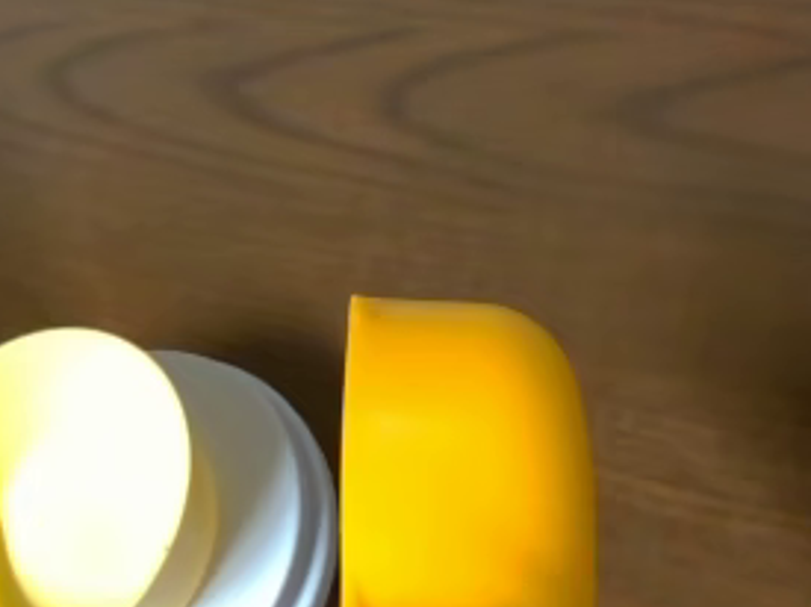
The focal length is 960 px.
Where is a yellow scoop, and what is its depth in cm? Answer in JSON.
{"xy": [467, 469], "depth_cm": 11.1}
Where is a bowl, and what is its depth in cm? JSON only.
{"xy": [42, 531], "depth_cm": 34.6}
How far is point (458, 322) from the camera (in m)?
0.125
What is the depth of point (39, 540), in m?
0.345
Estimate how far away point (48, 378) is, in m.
0.336
